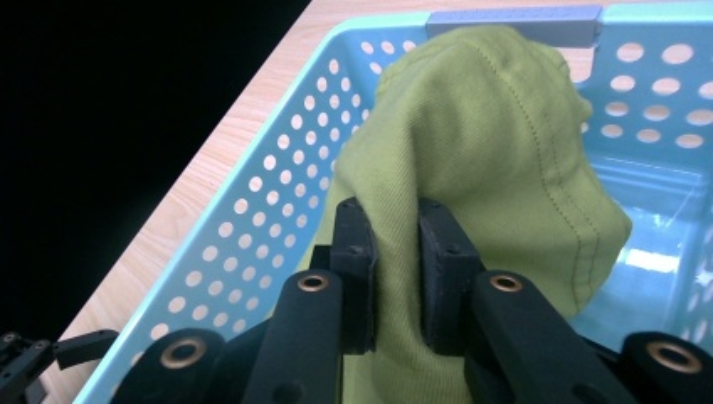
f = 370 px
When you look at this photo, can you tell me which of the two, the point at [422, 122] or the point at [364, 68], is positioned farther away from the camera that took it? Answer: the point at [364, 68]
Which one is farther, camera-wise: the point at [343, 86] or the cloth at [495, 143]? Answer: the point at [343, 86]
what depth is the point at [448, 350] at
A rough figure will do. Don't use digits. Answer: eight centimetres
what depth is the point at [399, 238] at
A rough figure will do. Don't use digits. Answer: nine centimetres
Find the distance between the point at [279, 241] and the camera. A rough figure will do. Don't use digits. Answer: twenty-three centimetres
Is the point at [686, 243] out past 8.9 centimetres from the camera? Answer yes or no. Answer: yes
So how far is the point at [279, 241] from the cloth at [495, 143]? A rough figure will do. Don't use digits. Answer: sixteen centimetres
